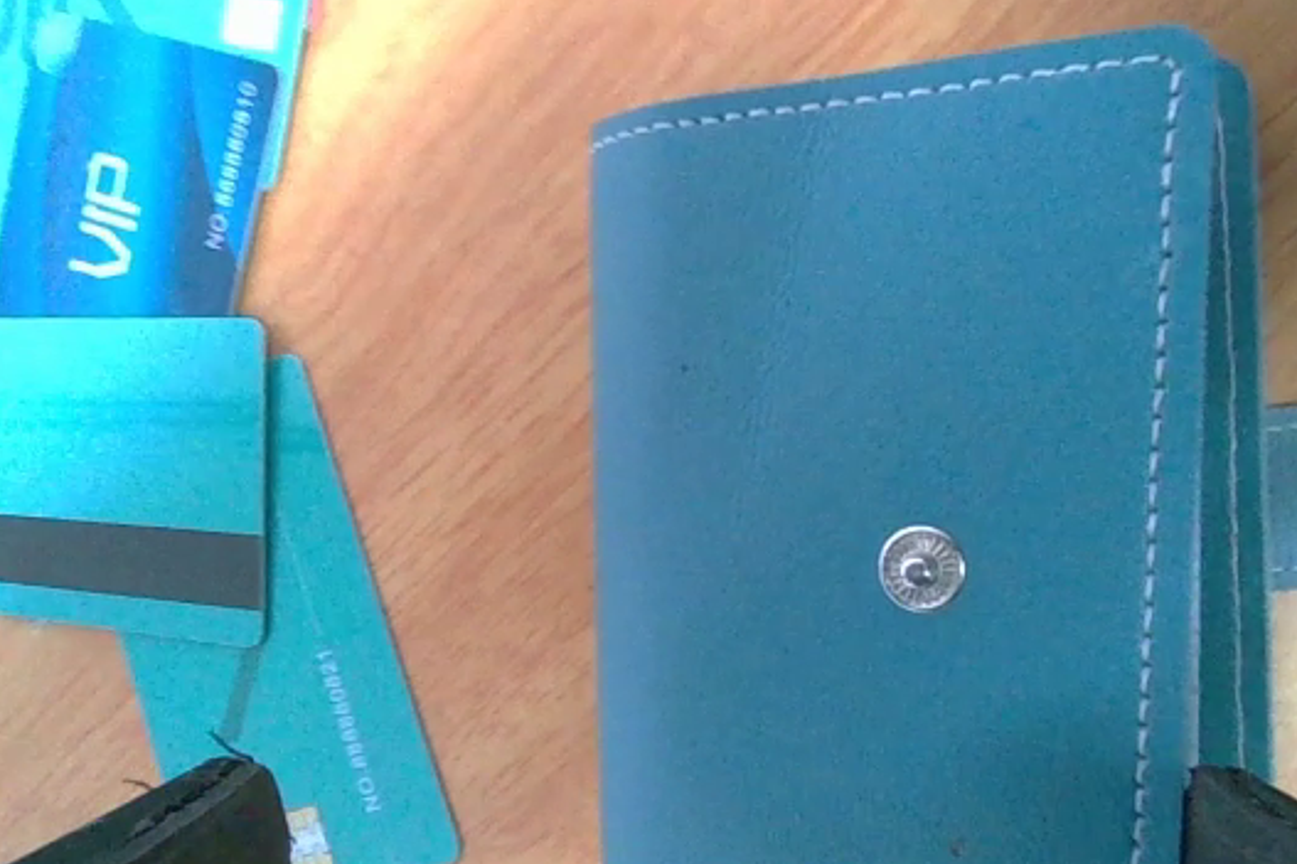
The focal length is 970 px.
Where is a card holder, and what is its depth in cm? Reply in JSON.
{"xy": [941, 296], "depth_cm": 9.6}
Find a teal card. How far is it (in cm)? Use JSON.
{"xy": [318, 707], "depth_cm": 15.6}
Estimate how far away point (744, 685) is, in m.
0.107
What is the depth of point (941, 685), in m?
0.098
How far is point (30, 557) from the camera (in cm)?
17.4
